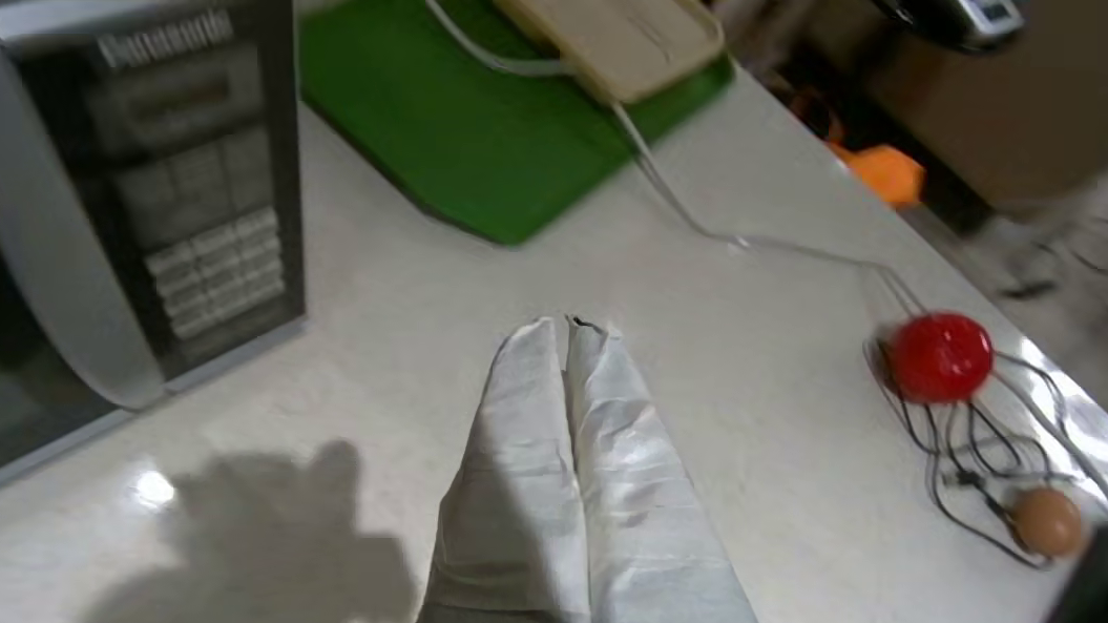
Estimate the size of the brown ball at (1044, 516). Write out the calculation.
Real size ≈ 5.8 cm
Edges: (1041, 486), (1050, 559)
Size in pixels = √((1050 − 1041)² + (559 − 486)²) = 74 px
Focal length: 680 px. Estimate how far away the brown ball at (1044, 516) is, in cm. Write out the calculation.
Distance from the camera = focal length × real size / size in pixels = 680 × 5.8 / 74 = 53.3 cm
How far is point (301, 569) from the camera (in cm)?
42.5
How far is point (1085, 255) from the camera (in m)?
1.983
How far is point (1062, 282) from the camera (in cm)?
191.4
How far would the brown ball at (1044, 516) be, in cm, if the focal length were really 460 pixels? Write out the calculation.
Distance from the camera = focal length × real size / size in pixels = 460 × 5.8 / 74 = 36.1 cm
